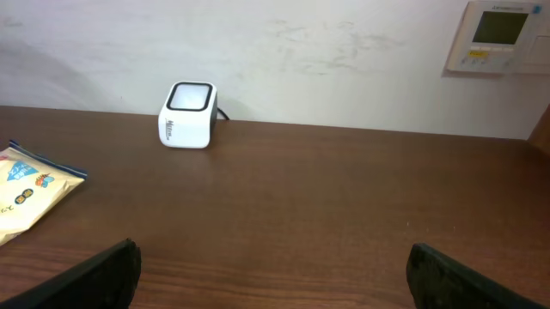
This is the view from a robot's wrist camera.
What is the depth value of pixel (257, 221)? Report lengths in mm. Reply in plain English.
Somewhere near 352 millimetres.
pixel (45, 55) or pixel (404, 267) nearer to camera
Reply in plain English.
Closer: pixel (404, 267)
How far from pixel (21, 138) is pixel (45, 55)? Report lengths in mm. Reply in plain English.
They're about 192 millimetres apart.
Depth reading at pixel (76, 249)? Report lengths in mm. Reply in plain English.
That's 297 millimetres.
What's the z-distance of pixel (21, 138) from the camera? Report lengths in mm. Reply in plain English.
About 504 millimetres from the camera.
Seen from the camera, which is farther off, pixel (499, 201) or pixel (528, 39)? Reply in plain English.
Pixel (528, 39) is further.
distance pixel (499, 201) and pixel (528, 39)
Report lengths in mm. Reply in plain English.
approx 329 millimetres
